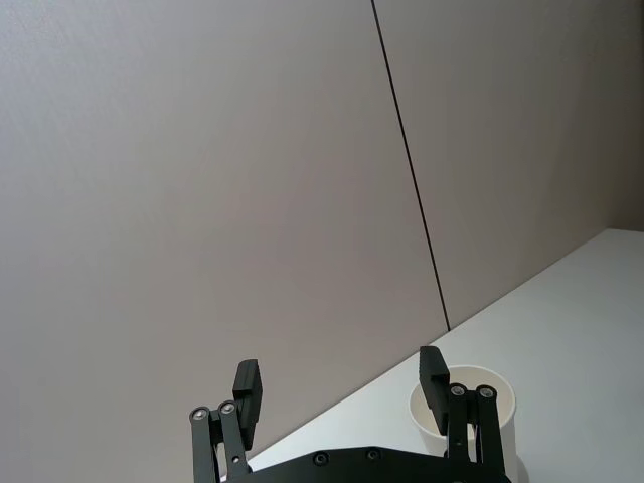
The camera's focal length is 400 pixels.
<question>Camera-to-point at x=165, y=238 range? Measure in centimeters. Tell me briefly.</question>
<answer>Somewhere near 41.2 cm.</answer>
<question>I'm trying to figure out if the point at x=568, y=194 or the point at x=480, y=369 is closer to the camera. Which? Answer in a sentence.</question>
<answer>The point at x=480, y=369 is nearer.</answer>
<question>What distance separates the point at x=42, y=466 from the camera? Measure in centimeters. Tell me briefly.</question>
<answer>Estimated at 38.9 cm.</answer>
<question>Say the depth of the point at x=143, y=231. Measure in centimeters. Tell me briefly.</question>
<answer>Roughly 40.2 cm.</answer>
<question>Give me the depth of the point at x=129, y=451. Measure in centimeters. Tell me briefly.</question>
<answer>42.4 cm from the camera.</answer>
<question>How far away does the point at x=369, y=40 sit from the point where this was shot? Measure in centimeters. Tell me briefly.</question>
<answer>About 48.3 cm.</answer>
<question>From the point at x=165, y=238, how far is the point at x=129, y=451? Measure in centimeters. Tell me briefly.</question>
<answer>Close to 23.4 cm.</answer>
